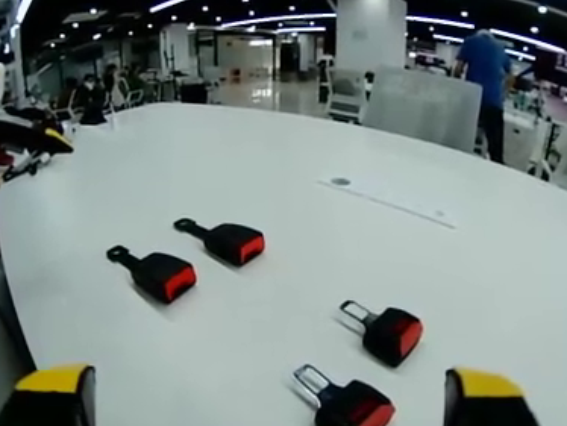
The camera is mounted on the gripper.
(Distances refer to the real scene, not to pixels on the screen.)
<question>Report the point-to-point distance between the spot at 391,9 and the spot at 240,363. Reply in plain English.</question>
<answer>The direct distance between the spot at 391,9 and the spot at 240,363 works out to 606.6 centimeters.</answer>
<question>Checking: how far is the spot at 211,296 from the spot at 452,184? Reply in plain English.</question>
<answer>The 3D distance between the spot at 211,296 and the spot at 452,184 comes to 62.6 centimeters.</answer>
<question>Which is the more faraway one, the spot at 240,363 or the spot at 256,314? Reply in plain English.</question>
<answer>Between the spot at 240,363 and the spot at 256,314, the one lying at greater depth is the spot at 256,314.</answer>
